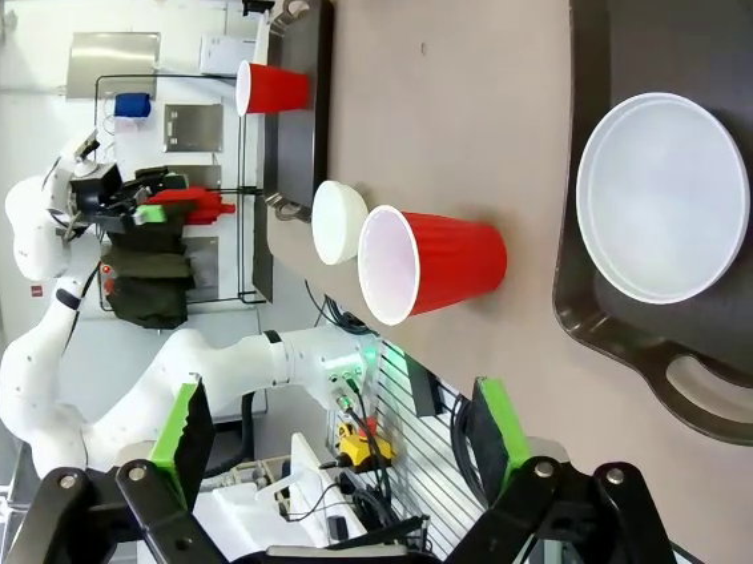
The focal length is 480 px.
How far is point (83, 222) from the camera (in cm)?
68.3
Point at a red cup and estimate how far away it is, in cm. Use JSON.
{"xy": [423, 264], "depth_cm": 35.0}
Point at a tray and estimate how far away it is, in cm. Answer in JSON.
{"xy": [302, 31], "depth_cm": 82.1}
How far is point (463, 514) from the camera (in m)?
0.679
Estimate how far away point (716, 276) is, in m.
0.190
